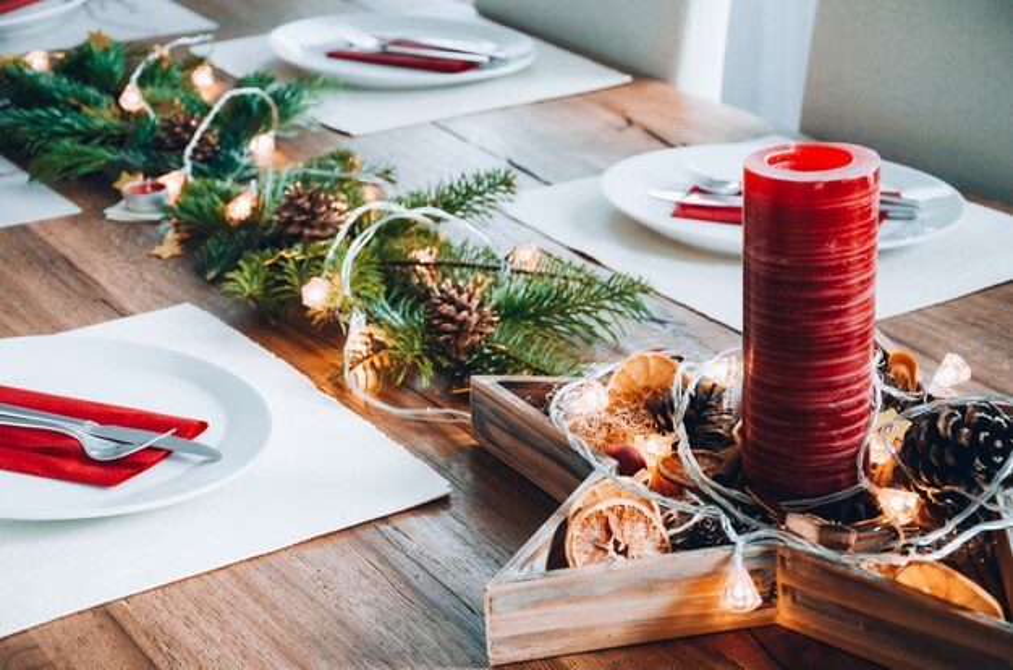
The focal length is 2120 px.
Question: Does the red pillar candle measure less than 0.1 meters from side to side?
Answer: Yes

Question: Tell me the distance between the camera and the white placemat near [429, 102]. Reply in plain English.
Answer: Estimated at 2.09 meters.

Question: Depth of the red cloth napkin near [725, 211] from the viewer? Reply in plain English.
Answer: Looks like 1.69 meters.

